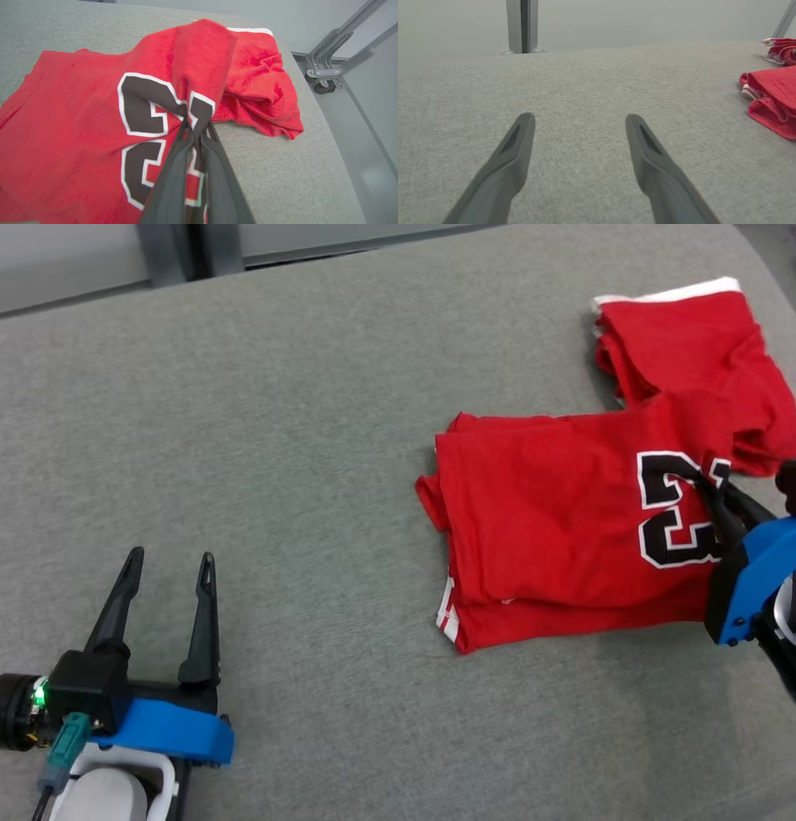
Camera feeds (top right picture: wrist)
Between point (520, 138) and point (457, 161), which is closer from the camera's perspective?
point (520, 138)

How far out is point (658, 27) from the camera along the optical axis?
2.372ft

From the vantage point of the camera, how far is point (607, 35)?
66.7 cm

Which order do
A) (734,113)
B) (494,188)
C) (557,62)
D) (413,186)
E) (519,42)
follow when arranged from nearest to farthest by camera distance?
1. (494,188)
2. (413,186)
3. (734,113)
4. (557,62)
5. (519,42)

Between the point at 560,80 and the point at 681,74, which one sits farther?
the point at 681,74

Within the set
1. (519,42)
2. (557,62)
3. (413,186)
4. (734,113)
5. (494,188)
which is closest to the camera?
(494,188)

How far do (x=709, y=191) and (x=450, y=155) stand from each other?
0.155m

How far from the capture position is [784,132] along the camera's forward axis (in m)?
0.199

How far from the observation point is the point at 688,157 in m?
0.164

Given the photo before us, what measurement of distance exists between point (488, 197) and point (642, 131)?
5.7cm

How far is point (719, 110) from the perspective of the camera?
0.713 feet

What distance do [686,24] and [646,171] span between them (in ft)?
2.585

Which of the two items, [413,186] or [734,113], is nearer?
[413,186]

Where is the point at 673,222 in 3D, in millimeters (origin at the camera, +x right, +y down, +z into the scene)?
(20, 28, 63)

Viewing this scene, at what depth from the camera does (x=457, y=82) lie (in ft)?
0.678

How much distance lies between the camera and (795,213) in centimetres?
14.2

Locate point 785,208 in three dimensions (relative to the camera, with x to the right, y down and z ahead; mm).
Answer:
(110, 57, 144)

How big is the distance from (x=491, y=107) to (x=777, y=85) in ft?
0.799

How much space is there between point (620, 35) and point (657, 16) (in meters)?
0.126

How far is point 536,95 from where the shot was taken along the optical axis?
20.1cm

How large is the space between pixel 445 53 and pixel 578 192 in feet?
1.679

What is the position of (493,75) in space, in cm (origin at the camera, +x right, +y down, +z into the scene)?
(-9.7, -3.5, 22.4)

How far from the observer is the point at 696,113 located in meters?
0.207
